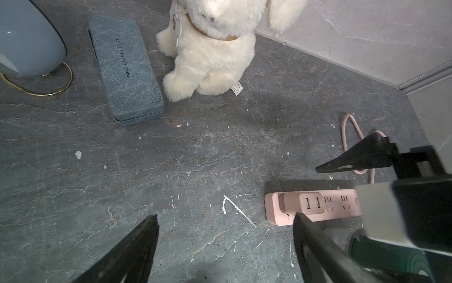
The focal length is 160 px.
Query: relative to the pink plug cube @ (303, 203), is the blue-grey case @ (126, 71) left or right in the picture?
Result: Left
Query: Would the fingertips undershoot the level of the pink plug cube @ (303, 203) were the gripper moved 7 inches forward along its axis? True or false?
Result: False
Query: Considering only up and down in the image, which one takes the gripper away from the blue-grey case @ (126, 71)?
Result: Down
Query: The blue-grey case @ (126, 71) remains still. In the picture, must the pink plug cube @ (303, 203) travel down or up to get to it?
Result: Up
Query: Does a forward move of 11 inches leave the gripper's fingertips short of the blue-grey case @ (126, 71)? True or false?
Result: False
